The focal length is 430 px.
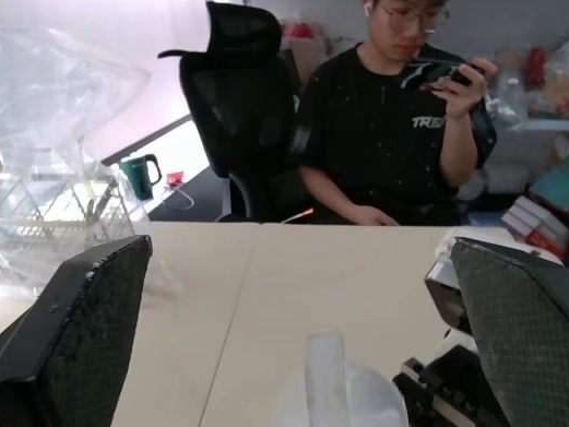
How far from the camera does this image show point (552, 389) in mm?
69

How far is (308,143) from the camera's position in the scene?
1.145 m

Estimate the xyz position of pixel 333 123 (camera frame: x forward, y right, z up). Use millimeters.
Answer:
(1108, 123, 227)

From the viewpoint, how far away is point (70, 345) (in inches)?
2.42

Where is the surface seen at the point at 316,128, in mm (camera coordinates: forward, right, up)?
(1128, 81, 221)

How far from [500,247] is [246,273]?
50.0cm

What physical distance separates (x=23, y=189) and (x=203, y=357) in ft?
0.808

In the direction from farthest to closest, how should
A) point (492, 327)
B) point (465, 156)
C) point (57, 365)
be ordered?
point (465, 156) → point (492, 327) → point (57, 365)

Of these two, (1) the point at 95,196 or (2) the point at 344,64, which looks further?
(2) the point at 344,64

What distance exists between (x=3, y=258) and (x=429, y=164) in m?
0.909

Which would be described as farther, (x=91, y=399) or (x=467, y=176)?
(x=467, y=176)

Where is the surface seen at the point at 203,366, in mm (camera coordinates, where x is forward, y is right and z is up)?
(427, -81, -154)

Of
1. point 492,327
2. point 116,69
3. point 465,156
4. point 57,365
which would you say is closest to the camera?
point 57,365

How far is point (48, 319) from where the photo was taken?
0.062 metres

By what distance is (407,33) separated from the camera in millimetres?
1002

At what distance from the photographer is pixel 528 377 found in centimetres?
7.6

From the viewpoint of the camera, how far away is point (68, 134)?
40.5 centimetres

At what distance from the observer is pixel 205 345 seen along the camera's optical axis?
0.455 m

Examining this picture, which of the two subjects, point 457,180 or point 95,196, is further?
point 457,180

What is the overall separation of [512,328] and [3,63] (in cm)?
45.9

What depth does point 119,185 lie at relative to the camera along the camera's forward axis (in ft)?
1.532

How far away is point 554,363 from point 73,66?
0.450 m
